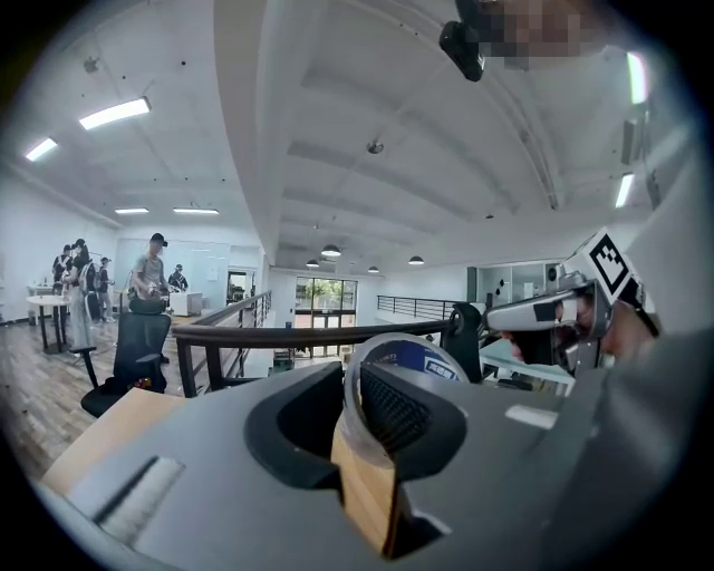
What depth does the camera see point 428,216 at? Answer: I'd say 5286 mm.
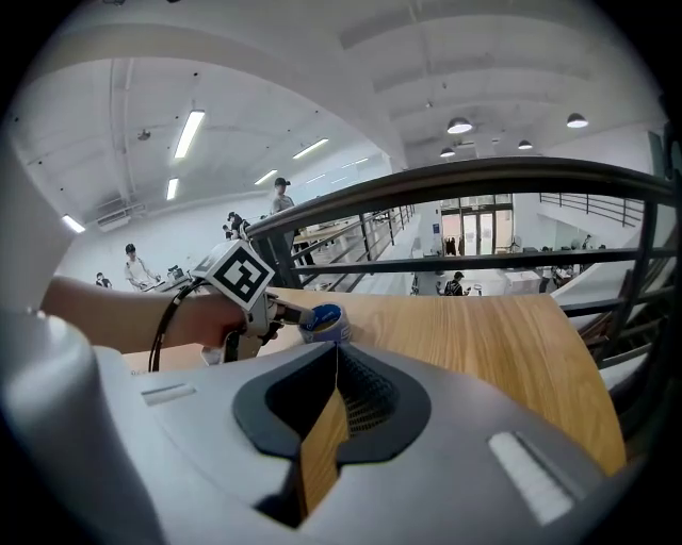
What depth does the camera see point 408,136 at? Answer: I'd say 5171 mm.
